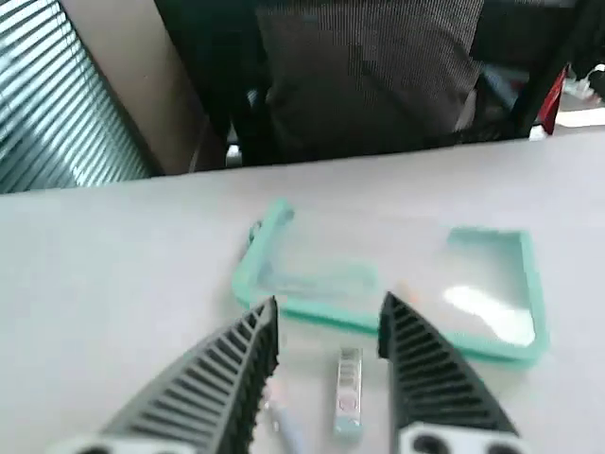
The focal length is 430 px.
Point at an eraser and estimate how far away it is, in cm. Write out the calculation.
Location: (348, 405)
Opposite edges: (336, 393), (361, 394)
Size in the image = √((361 - 336)² + (394 - 393)²) = 25 px
True size ≈ 1.5 cm
Distance from the camera = focal length · true size / size in the image = 430 · 1.5 / 25 = 25.8 cm
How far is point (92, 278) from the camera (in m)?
0.375
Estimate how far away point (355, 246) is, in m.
0.351
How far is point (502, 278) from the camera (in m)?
0.306
